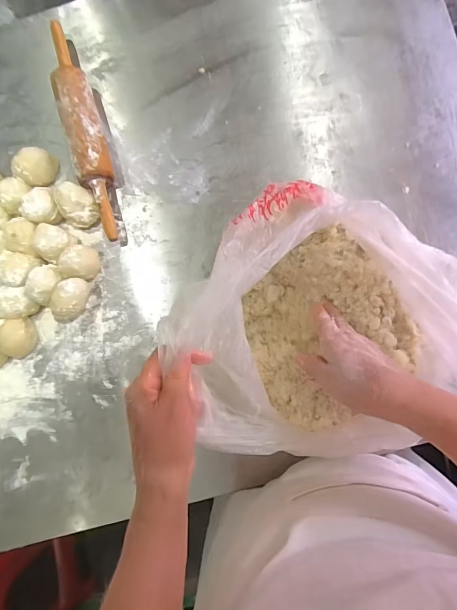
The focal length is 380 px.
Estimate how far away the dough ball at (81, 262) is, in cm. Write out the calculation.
Edges: (57, 262), (100, 262)
True size ≈ 6.4 cm
Size in pixels = 100 - 57 = 43 px
Distance = focal length × true size / size in pixels = 380 × 6.4 / 43 = 56.6 cm
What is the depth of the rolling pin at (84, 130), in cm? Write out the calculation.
Edges: (52, 20), (116, 241)
True size ≈ 34.1 cm
Size in pixels = √((116 - 52)² + (241 - 20)²) = 230 px
Distance = focal length × true size / size in pixels = 380 × 34.1 / 230 = 56.3 cm
